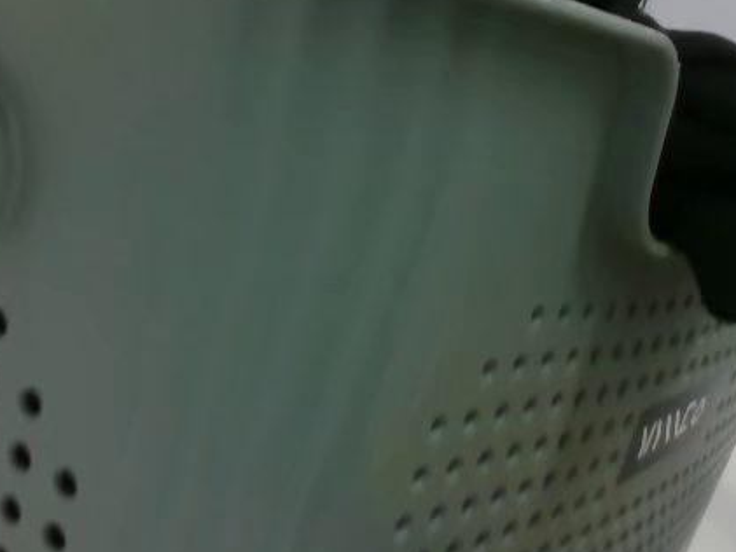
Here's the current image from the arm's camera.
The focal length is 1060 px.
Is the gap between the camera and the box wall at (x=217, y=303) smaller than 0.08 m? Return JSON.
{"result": false}

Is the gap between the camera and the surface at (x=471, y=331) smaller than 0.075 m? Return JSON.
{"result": false}

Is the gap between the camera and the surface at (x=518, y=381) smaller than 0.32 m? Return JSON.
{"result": true}

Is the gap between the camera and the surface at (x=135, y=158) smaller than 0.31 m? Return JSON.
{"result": true}

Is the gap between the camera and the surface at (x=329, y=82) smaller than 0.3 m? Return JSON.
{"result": true}

